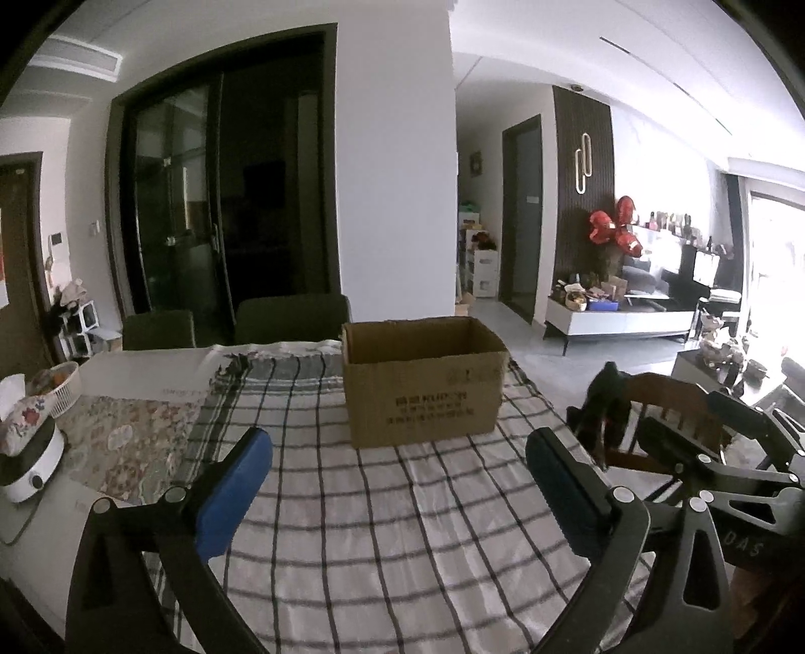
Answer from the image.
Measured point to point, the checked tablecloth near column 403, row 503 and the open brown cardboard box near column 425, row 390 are 6 in apart.
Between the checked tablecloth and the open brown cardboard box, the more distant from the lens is the open brown cardboard box.
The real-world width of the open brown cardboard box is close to 9 in.
